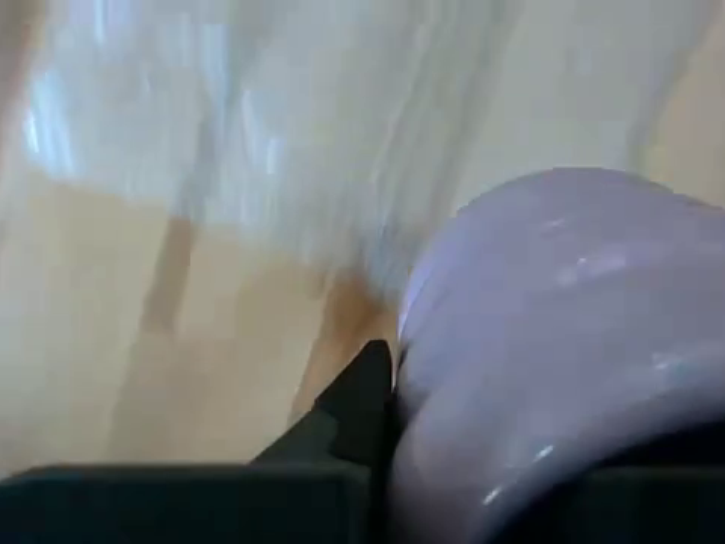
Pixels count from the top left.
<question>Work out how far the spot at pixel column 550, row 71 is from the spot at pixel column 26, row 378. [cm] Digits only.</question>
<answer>33.6</answer>
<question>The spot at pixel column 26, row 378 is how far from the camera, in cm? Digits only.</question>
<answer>26.7</answer>
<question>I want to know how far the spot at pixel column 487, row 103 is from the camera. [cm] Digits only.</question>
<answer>27.0</answer>
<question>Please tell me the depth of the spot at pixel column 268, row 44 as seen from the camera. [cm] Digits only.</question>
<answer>26.0</answer>
